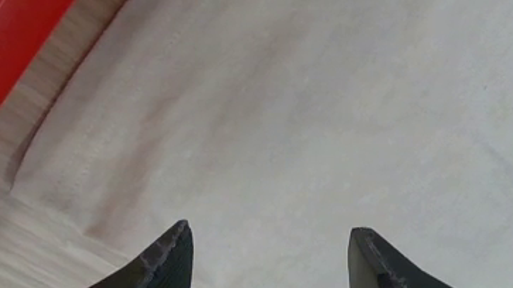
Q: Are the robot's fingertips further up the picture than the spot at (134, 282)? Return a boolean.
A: true
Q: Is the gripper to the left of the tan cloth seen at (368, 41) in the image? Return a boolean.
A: true
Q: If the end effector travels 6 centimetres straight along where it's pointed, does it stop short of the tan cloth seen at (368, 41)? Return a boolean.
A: true
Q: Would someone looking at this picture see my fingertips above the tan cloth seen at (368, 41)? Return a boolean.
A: false
